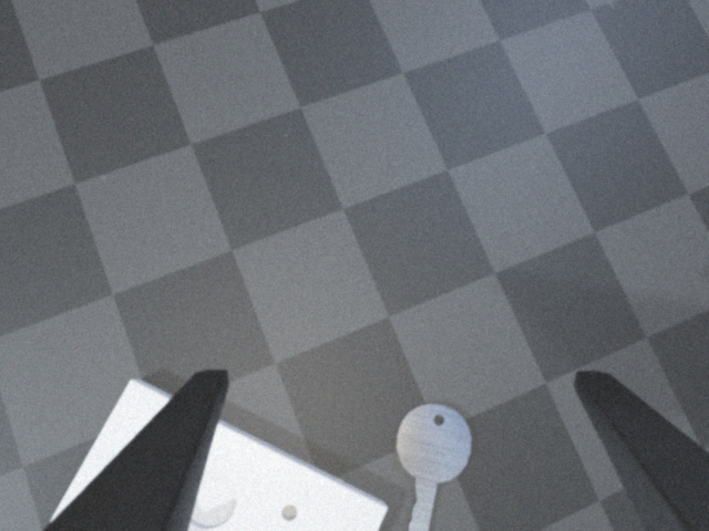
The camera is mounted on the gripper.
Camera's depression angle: 78°
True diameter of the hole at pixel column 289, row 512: 0.006 m
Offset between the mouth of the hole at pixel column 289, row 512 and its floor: 0.006 m
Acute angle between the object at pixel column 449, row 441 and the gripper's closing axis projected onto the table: 83°
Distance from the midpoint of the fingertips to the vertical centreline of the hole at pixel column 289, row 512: 0.051 m
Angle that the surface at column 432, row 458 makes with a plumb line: 90°
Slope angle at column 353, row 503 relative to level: 0°
